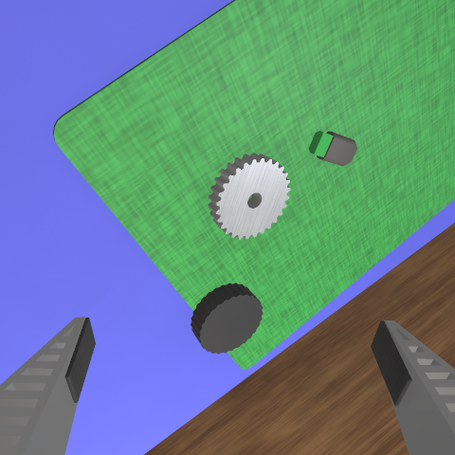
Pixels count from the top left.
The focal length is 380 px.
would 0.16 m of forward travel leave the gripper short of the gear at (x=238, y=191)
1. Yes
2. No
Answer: 2.
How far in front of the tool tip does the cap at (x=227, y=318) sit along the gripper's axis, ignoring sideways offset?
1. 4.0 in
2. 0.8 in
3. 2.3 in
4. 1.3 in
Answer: 1.
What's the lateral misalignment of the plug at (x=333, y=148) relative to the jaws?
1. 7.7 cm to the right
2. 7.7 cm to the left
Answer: 1.
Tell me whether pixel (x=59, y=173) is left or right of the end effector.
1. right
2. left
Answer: 2.
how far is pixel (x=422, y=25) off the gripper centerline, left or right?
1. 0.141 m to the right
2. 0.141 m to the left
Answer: 1.
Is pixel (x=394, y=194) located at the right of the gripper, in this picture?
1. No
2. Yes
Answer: 2.
